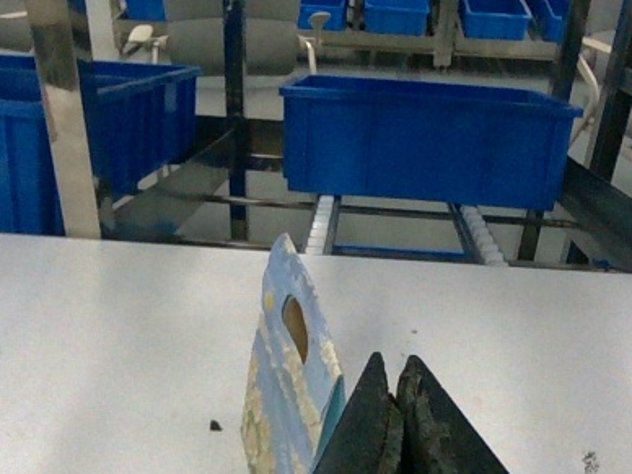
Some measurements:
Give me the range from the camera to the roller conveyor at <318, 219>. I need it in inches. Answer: 37.0 inches
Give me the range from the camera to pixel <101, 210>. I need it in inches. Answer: 26.0 inches
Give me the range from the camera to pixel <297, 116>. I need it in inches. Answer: 40.1 inches
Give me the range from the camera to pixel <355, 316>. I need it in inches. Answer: 22.4 inches
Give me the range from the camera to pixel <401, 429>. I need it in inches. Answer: 3.2 inches
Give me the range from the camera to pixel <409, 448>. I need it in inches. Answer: 3.2 inches
